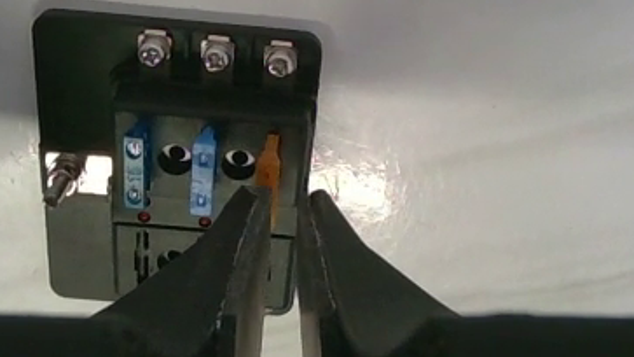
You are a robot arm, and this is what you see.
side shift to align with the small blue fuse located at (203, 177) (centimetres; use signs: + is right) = -1.5
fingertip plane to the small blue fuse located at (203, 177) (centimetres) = 1.0
